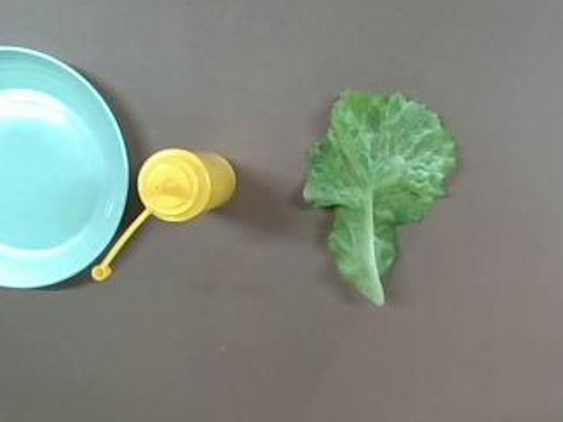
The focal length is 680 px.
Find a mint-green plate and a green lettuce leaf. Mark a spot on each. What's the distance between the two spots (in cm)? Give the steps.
Mint-green plate: pixel (9, 145), depth ≈ 57.8 cm
Green lettuce leaf: pixel (382, 163), depth ≈ 55.5 cm
Offset across the image ≈ 32.0 cm
Depth offset = 57.8 − 55.5 = 2.3 cm
Total distance = √(offset across the image² + depth offset²) = √(32.0² + 2.3²) = 32.1 cm
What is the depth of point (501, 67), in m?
0.555
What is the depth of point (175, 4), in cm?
55.6
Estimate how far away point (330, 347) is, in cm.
60.5
